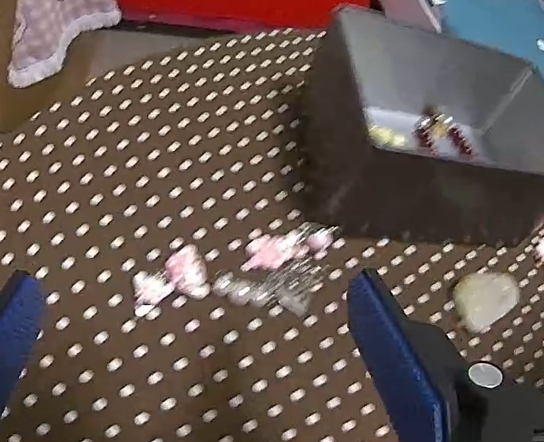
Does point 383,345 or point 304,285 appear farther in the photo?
point 304,285

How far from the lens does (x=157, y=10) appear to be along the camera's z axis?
1205mm

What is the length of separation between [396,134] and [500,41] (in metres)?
0.972

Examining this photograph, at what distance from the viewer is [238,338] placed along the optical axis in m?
0.201

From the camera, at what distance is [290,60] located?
305mm

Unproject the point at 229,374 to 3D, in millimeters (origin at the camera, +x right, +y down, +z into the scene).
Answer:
(-16, 63, 192)

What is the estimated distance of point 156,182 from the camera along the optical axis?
0.228m

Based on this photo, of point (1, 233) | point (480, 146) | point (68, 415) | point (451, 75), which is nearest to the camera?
point (68, 415)

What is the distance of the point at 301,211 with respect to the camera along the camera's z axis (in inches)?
9.63

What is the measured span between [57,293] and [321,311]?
0.115m

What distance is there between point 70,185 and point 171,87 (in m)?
0.086

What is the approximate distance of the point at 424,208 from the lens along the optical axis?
0.746 feet

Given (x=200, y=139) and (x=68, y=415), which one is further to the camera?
(x=200, y=139)

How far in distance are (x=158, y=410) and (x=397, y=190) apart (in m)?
0.135

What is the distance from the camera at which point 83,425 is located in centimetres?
16.3

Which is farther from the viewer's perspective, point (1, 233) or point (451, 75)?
point (451, 75)

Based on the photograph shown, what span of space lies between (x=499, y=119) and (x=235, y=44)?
18.6 cm

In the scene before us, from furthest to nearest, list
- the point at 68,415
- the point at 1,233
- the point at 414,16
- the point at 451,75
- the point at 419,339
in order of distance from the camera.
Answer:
1. the point at 414,16
2. the point at 451,75
3. the point at 1,233
4. the point at 68,415
5. the point at 419,339

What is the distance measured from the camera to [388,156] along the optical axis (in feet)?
0.626

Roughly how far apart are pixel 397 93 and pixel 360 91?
0.104m

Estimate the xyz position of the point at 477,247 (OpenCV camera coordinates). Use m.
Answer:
(0.121, 0.018, 0.269)

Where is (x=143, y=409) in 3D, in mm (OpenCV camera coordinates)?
(-47, 74, 174)

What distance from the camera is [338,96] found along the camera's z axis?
0.714 feet
